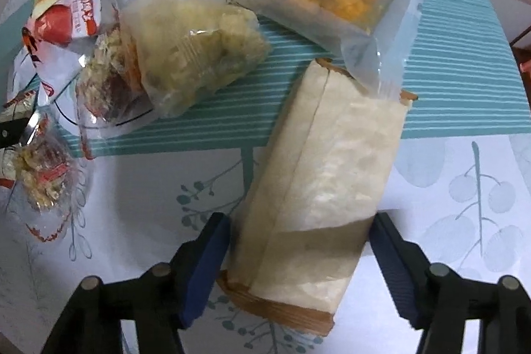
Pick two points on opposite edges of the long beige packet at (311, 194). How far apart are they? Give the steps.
Real span ≈ 5.4 cm
Endpoints: (258, 173), (371, 219)
Apparent span = √((371 − 258)² + (219 − 173)²) = 122 px
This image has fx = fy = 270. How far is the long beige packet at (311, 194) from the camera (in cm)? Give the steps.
Depth = focal length × real span ÷ apparent span = 270 × 5.4 ÷ 122 = 12.0 cm
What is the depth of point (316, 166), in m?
0.111
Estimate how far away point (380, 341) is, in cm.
10.9
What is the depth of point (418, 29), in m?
0.141
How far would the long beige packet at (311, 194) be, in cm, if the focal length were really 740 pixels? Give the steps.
Depth = focal length × real span ÷ apparent span = 740 × 5.4 ÷ 122 = 32.8 cm
